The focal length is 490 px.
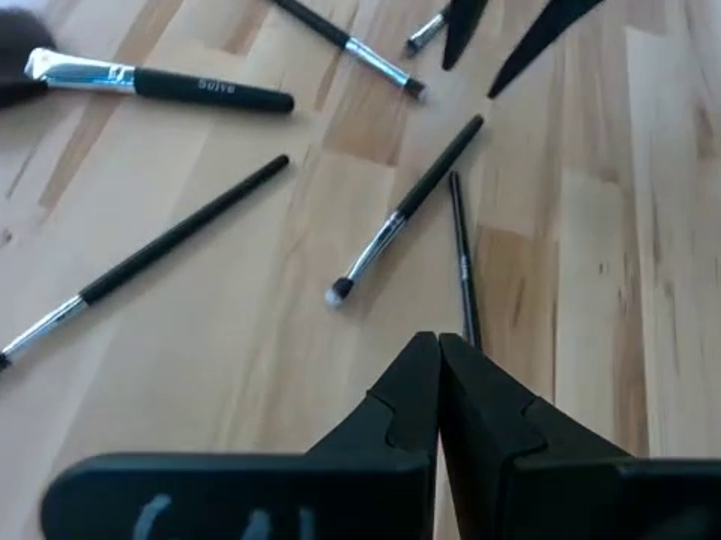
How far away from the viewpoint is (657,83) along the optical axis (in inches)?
11.84

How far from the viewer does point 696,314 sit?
9.00 inches

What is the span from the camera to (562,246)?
0.773ft

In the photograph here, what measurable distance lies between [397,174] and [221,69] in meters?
0.105

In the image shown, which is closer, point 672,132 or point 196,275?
point 196,275

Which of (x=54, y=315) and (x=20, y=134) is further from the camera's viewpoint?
(x=20, y=134)

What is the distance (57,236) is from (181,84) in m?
0.088

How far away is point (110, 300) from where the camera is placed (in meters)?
0.196

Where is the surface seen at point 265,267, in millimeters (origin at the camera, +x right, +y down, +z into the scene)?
(-40, -1, 210)

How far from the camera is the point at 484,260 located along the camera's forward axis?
226 mm

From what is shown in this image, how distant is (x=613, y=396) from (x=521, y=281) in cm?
6.5

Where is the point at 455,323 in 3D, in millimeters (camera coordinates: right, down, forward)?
(42, 23, 210)

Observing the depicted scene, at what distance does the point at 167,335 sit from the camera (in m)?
0.193

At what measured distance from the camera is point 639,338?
0.219 meters

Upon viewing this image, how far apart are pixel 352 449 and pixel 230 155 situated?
0.198 m

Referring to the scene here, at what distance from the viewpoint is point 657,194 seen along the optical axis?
259 mm

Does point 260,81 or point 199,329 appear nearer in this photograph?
point 199,329
